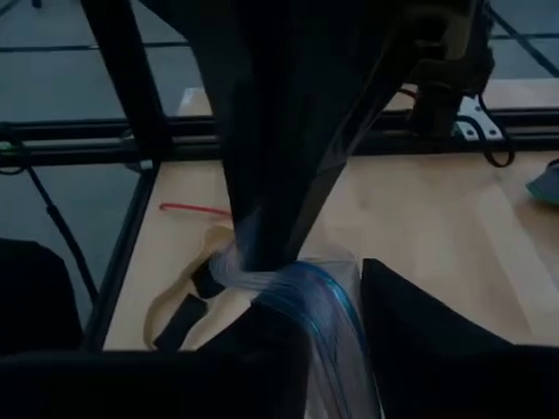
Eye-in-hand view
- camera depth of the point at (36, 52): 2.518 m
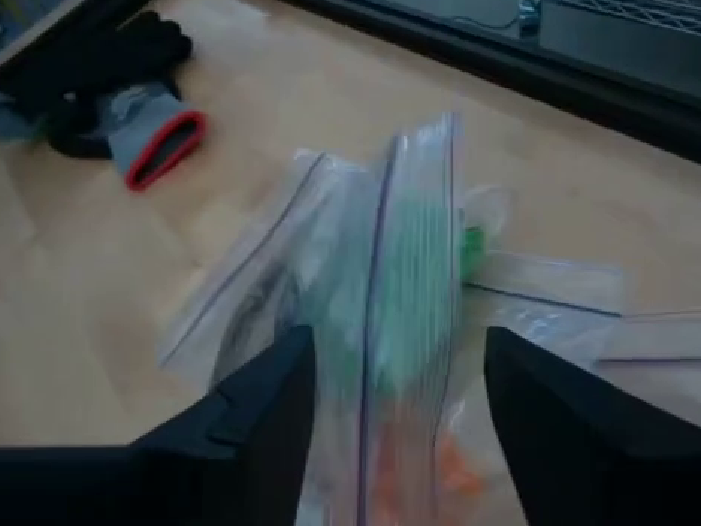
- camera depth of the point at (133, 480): 0.035 m
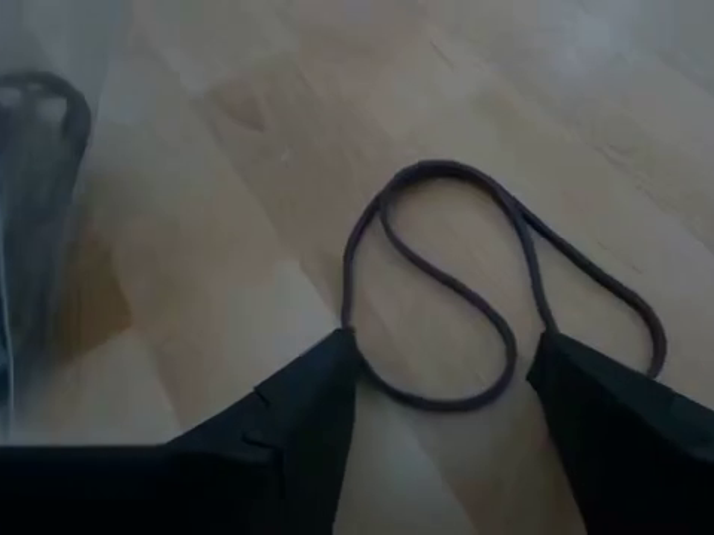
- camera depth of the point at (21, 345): 0.123 m
